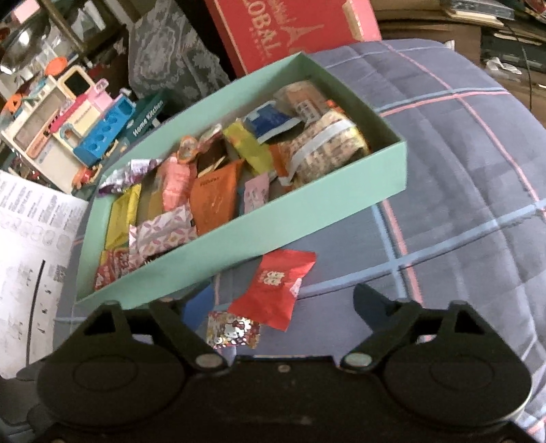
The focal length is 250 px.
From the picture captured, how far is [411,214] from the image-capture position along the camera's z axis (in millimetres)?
191

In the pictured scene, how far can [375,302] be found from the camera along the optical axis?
103 millimetres

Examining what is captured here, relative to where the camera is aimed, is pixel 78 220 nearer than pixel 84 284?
No

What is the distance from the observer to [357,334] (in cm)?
16.4

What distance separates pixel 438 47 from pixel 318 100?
31.6cm

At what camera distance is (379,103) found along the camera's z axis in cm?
26.6

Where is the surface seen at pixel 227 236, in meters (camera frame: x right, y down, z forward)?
(-0.043, 0.009, 0.191)

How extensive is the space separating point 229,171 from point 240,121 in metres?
0.09

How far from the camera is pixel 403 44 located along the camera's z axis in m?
0.34

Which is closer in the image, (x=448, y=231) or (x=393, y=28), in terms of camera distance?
(x=448, y=231)

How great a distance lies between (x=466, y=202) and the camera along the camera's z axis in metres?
0.17

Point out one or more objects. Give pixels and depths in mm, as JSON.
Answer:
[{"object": "small Hello Kitty packet", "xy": [234, 330], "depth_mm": 187}, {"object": "red packet", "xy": [277, 289], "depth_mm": 179}, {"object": "plaid-covered worktop", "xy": [461, 204], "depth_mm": 175}, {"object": "red carton", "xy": [293, 30], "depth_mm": 420}]

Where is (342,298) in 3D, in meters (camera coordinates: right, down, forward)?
(0.045, 0.055, 0.182)

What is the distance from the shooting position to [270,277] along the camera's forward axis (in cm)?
18.8

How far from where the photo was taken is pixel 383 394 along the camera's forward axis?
1.68 inches

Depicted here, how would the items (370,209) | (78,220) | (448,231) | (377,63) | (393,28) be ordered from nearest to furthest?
(448,231) < (370,209) < (377,63) < (393,28) < (78,220)

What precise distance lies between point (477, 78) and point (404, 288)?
33.5 centimetres

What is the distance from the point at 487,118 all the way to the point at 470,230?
0.519 ft
